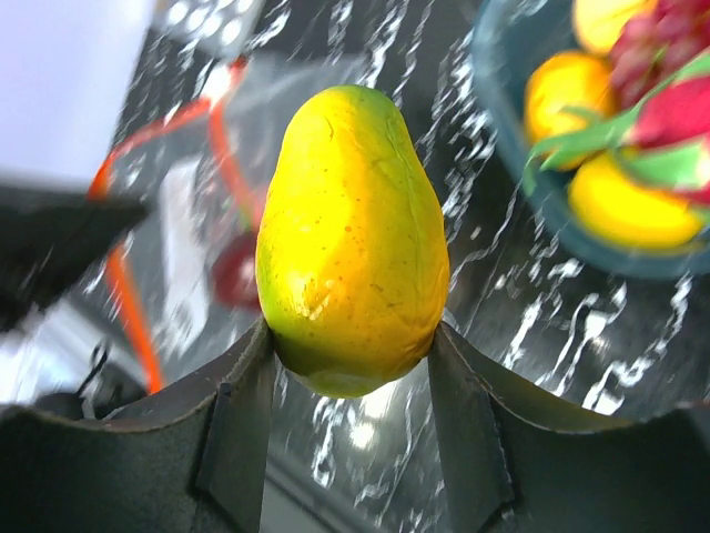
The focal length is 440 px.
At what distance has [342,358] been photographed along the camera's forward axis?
0.122m

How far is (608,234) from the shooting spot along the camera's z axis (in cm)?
29.0

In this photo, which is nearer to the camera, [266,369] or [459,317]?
[266,369]

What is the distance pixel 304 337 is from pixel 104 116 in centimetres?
69.8

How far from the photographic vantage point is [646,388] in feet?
1.058

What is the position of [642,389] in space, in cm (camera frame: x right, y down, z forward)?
(21.3, 8.9, 32.3)

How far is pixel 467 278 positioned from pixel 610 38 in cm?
20.6

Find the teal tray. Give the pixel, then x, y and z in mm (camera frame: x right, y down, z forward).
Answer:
(621, 259), at (176, -8, 288)

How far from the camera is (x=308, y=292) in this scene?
11.9 centimetres

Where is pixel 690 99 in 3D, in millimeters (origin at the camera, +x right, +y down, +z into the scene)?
(163, -85, 212)

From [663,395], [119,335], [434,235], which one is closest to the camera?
[434,235]

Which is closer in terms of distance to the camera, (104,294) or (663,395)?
(663,395)

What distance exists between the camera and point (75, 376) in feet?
2.109

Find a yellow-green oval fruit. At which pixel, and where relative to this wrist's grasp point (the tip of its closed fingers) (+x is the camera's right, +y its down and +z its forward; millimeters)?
(353, 238), offset (0, -28, -29)

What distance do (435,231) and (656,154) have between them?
16.5cm

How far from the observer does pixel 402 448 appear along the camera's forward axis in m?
0.407

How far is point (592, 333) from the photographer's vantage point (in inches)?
13.42

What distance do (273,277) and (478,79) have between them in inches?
13.72

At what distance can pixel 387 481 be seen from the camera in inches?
16.23
